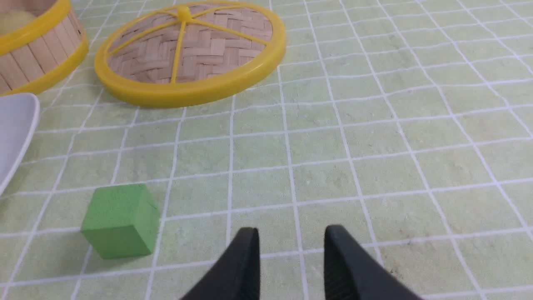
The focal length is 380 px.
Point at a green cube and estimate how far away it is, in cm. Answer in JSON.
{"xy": [120, 221], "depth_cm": 23.5}
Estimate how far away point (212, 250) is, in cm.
25.4
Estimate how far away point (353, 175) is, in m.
0.29
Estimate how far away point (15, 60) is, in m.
0.40
